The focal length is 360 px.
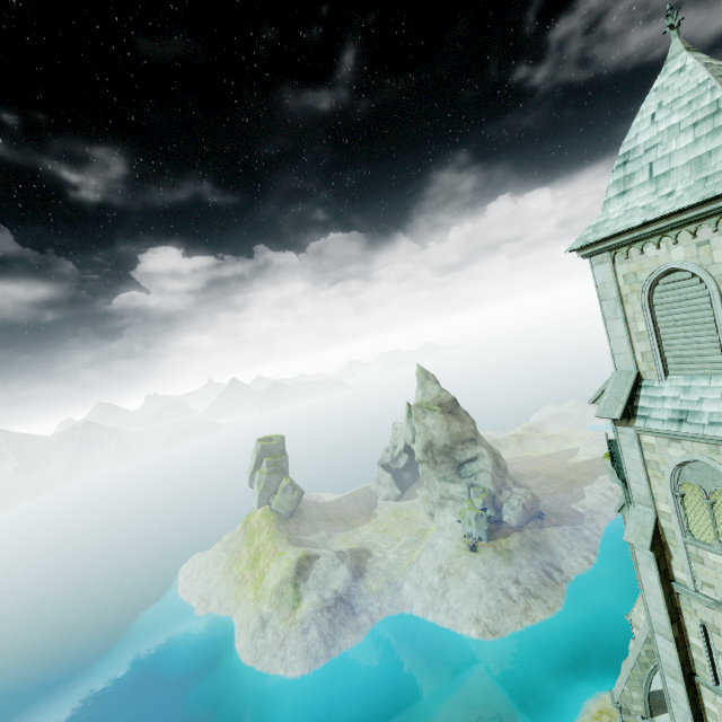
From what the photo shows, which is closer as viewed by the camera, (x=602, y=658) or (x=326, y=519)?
(x=602, y=658)

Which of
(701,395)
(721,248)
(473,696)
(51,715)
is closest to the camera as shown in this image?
(721,248)

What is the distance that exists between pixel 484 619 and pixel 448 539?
1212 cm

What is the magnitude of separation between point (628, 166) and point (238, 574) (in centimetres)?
8221

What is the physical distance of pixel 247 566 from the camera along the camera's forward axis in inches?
2756

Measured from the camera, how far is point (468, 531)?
57719 mm

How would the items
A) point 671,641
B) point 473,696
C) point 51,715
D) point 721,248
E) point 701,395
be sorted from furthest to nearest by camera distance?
point 51,715 → point 473,696 → point 671,641 → point 701,395 → point 721,248

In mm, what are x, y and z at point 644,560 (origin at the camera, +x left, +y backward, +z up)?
(-10401, -13234, -7300)

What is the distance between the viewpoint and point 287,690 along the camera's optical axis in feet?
157

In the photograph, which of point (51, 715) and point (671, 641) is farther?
point (51, 715)

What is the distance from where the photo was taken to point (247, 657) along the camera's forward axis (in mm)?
53688

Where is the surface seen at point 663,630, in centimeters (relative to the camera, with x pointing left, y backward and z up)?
(-1113, -1327, -989)

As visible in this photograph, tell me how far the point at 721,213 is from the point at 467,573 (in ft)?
184

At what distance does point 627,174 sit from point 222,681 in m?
75.6

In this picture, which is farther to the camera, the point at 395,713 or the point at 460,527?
the point at 460,527

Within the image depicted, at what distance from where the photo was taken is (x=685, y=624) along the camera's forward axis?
13000 millimetres

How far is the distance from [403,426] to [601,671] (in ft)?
151

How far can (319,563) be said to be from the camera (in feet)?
205

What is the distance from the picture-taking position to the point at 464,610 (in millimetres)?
50219

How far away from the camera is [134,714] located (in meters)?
57.5

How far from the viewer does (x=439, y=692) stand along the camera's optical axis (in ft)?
145

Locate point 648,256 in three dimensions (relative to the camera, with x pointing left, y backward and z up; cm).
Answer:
(-931, -1171, 339)

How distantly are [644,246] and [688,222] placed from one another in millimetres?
1355
